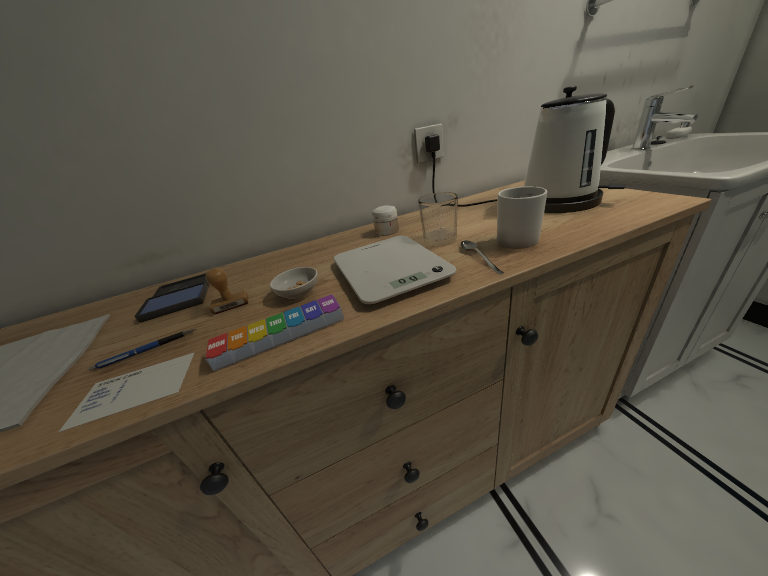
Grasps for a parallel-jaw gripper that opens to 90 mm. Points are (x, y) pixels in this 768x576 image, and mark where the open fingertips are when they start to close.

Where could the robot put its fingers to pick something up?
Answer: [[275, 305], [325, 286]]

